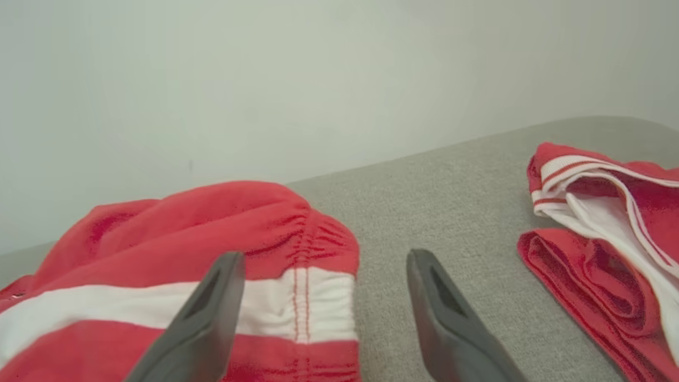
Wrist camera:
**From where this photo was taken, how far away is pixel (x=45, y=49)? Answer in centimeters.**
47.3

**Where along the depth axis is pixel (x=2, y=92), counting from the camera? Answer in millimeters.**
484

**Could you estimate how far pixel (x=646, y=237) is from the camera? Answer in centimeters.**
18.5

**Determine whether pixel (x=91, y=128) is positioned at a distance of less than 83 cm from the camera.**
yes

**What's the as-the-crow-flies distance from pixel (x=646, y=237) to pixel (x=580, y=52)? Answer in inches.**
16.3

